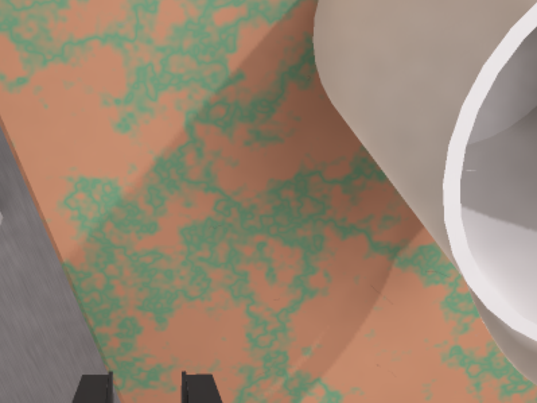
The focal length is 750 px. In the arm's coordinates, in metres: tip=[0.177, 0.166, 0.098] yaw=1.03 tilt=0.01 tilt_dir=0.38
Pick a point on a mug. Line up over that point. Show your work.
Mug: at (532, 135)
Spot straight below the gripper: (144, 191)
Gap right in the image ≈ 0.119 m
Gap up in the image ≈ 0.026 m
Image right, in the arm's axes = (cos(yaw), sin(yaw)) = (cos(1.03), sin(1.03)) = (0.515, 0.857)
Image up, in the arm's axes = (-sin(yaw), cos(yaw)) = (-0.857, 0.515)
Move = gap right × image right + gap up × image up = 0.119 × (0.515, 0.857) + 0.026 × (-0.857, 0.515) = (0.039, 0.115) m
Target = tip + move = (0.177, 0.166) + (0.039, 0.115) = (0.216, 0.281) m
Distance to move = √(0.039² + 0.115²) = 0.121 m
Lined up before the move (within 0.02 m)? 0.121 ≥ 0.02, so no
